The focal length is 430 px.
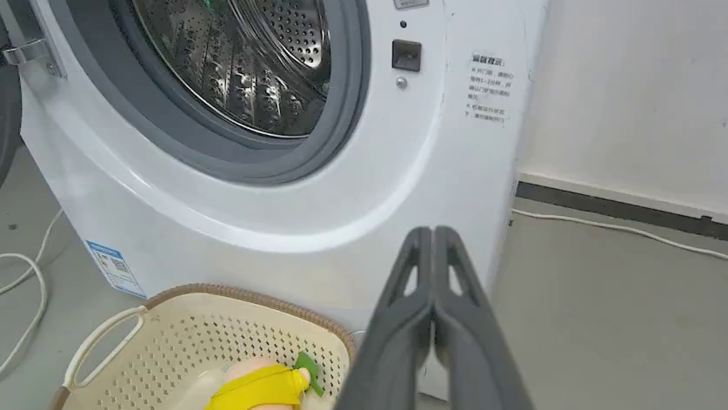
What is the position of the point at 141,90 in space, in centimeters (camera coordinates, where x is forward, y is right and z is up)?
(51.7, -25.1, 13.0)

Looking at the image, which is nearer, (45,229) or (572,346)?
(572,346)

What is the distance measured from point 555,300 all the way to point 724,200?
422 mm

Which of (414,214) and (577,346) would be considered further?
(577,346)

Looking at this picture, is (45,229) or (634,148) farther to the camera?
(45,229)

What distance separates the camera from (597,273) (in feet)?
2.493

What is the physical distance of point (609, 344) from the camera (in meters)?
0.644

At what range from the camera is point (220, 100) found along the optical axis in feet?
1.959

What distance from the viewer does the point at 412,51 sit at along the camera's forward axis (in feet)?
1.062

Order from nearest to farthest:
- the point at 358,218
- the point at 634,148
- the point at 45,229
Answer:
the point at 358,218 < the point at 634,148 < the point at 45,229

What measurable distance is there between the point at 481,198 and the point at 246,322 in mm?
402

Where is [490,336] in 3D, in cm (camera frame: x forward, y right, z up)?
(7.2, 2.2, -2.3)

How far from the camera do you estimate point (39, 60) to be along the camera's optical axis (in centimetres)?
50.3

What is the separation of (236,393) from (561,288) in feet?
1.844

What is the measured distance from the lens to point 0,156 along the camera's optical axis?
507 mm

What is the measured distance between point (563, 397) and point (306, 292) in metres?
0.407

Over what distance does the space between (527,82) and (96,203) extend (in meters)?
0.584

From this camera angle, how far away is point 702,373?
0.588 metres

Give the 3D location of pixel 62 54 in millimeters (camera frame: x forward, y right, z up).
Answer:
(500, -326, 164)

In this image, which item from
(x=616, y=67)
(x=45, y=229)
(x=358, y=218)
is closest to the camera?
(x=358, y=218)

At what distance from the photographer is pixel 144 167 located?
55.7cm

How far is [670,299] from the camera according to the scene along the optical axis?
69.8 cm

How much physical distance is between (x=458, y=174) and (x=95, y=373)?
483mm
